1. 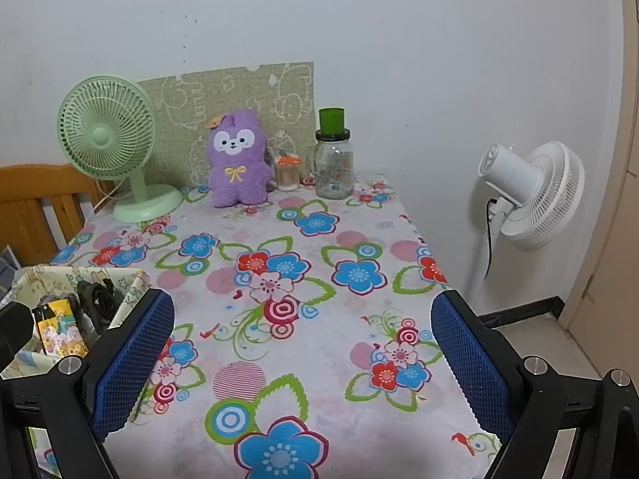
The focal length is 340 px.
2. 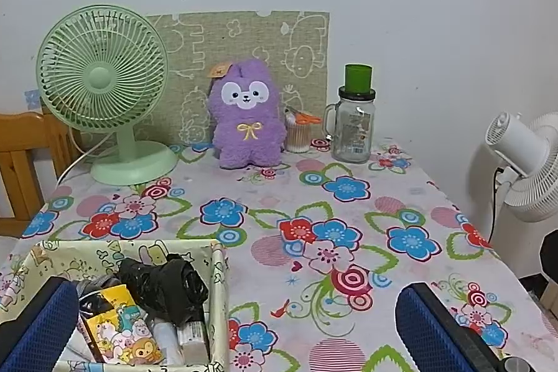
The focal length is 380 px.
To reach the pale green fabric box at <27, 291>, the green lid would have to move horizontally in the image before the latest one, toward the left.
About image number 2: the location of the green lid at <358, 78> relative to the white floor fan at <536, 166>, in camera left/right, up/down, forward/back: 48.6 cm to the left, 15.9 cm up and 3.2 cm back
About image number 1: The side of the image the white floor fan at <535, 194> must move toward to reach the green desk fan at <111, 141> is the left.
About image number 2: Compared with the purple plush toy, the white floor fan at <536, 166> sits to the right in the photo.
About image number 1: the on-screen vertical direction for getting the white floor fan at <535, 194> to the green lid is up
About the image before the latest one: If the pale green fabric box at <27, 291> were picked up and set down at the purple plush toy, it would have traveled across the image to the right.
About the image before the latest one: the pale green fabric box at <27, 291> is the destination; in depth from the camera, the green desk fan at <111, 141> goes closer
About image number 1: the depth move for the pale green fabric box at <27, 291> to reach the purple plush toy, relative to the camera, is farther
